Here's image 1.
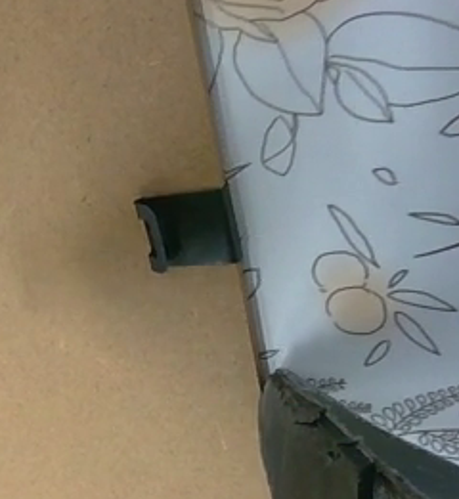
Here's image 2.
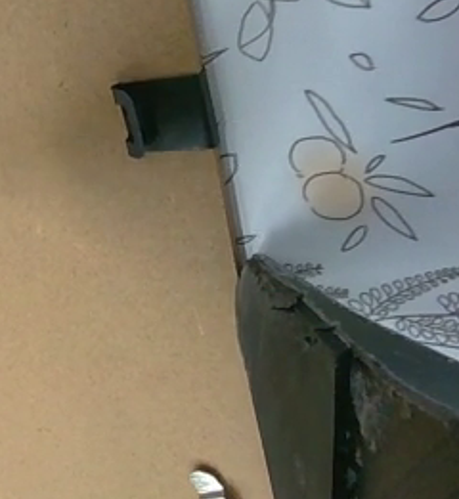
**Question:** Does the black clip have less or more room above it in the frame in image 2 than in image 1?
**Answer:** less

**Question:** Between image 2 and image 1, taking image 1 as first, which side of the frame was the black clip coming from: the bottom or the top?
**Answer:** the bottom

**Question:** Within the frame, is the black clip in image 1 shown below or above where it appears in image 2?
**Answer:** below

